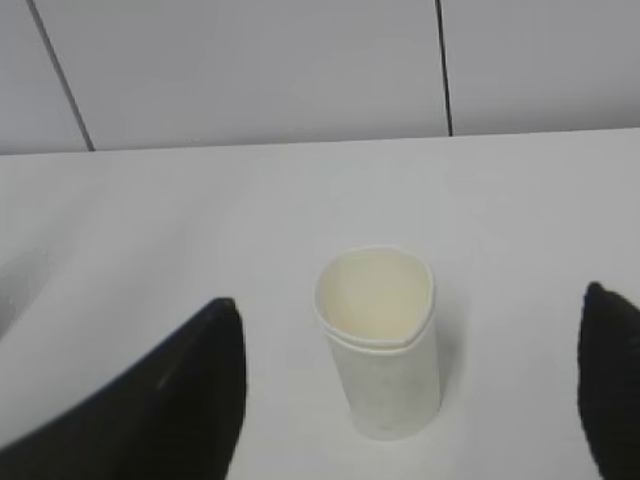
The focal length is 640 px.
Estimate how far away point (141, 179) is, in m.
0.65
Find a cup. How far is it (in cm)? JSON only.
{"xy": [375, 291], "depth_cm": 37.3}
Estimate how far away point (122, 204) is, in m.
0.61
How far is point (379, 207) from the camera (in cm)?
55.8
